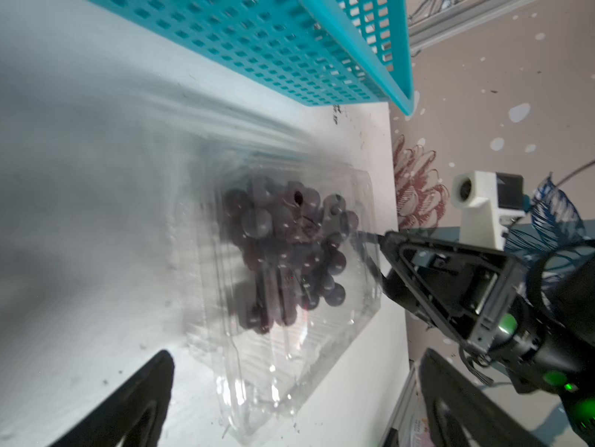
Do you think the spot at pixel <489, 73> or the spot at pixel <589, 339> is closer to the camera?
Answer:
It's the spot at pixel <589, 339>.
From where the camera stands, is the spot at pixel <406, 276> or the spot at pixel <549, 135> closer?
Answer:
It's the spot at pixel <406, 276>.
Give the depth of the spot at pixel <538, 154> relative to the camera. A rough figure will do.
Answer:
I'd say 47 cm.
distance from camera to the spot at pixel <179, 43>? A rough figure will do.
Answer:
Roughly 15 cm.
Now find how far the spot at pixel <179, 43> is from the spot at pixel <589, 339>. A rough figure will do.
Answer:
Estimated: 34 cm.
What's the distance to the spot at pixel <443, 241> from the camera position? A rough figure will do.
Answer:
Approximately 18 cm.
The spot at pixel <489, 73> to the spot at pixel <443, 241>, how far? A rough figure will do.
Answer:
About 54 cm apart.
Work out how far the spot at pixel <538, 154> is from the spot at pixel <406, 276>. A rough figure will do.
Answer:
~50 cm
